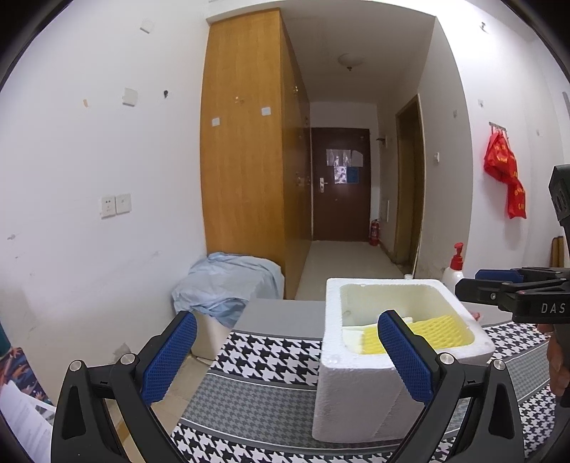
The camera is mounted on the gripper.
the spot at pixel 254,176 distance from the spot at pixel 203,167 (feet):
1.3
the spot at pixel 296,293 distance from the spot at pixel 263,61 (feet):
6.6
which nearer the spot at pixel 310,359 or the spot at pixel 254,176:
spot at pixel 310,359
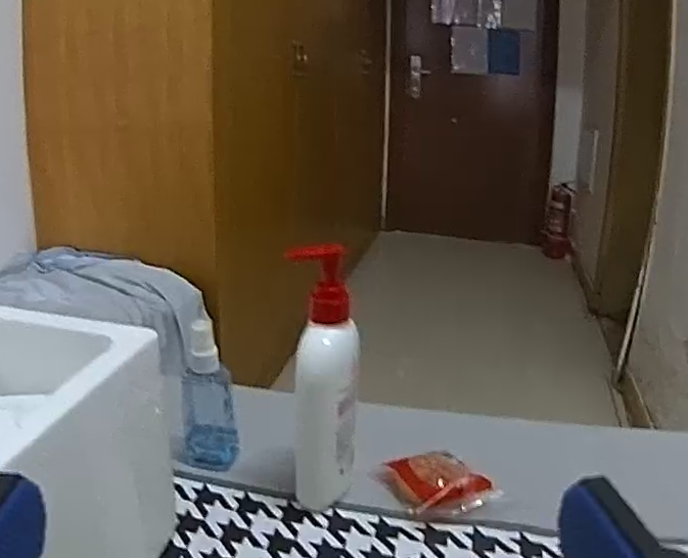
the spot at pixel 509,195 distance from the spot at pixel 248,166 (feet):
8.1
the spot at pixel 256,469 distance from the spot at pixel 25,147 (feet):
4.8
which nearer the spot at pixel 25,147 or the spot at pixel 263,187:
spot at pixel 25,147
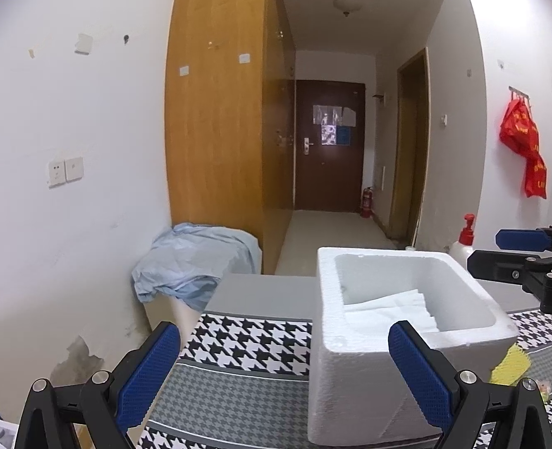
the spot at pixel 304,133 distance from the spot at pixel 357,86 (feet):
3.7
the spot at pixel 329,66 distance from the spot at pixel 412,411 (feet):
13.4
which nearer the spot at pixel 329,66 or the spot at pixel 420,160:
spot at pixel 420,160
